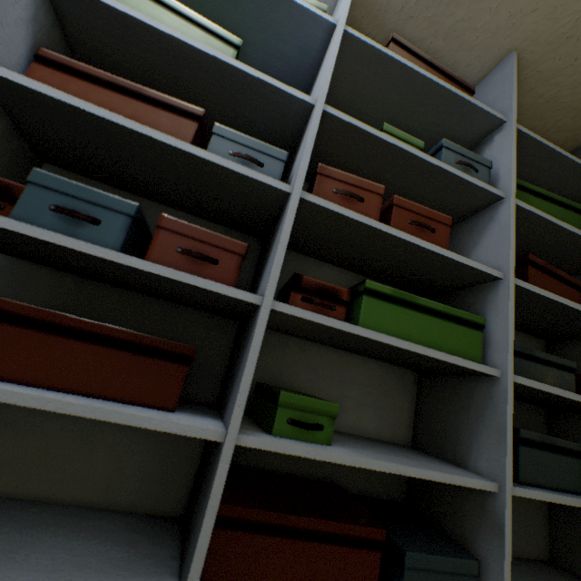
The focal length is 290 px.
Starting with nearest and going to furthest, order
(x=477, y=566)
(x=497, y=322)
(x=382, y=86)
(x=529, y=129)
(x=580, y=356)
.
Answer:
(x=477, y=566), (x=497, y=322), (x=382, y=86), (x=580, y=356), (x=529, y=129)

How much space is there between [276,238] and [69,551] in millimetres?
799

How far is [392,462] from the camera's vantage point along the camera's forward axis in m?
0.68

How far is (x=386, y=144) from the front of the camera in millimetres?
906

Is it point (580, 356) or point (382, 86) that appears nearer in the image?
point (382, 86)

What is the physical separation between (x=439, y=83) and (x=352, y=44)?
34 cm

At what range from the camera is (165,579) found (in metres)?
0.58

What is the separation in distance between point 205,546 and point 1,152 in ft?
3.33

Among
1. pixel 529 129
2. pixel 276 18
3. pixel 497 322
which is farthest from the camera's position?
pixel 529 129

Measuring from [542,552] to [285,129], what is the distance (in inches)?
72.8

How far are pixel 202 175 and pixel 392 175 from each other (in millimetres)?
652

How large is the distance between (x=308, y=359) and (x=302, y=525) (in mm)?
465

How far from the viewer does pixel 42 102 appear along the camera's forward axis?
2.12 feet

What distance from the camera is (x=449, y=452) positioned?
2.97 feet

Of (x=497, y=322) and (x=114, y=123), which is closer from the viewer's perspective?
(x=114, y=123)

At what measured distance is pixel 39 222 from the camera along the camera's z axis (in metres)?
0.58

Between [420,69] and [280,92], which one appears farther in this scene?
[420,69]

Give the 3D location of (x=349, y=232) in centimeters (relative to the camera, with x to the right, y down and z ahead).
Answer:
(17, -17, 87)

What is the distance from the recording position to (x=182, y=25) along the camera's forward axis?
81cm

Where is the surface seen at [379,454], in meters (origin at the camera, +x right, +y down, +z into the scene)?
(0.23, 0.42, 0.75)

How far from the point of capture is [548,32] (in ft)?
3.61

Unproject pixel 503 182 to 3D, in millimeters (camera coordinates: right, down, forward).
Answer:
(752, -380, 1026)

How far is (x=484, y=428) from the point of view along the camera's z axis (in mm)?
829
